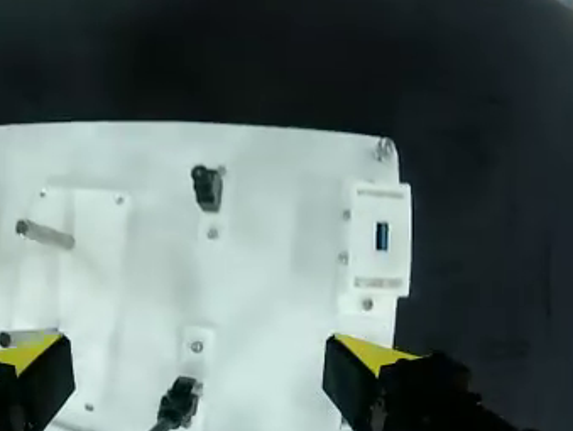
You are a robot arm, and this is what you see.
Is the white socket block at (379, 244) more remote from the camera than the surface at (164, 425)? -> yes
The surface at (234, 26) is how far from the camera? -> 8.2 in
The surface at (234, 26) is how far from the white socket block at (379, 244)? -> 6.4 in
